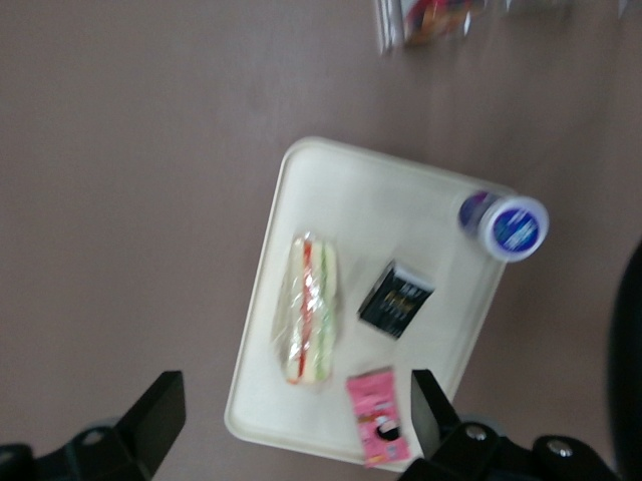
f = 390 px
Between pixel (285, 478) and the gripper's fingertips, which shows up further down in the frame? pixel (285, 478)
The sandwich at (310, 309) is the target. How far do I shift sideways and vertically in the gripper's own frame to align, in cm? left 1 cm; down 6 cm
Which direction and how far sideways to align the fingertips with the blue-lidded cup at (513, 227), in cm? right 18 cm
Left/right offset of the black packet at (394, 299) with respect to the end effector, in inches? right 3 in
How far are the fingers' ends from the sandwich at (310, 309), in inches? 11 in
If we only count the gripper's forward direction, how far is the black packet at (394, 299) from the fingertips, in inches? 10 in
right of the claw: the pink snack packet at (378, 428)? yes
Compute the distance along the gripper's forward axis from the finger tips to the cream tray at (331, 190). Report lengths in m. 0.27 m
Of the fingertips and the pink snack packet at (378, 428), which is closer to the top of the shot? the fingertips
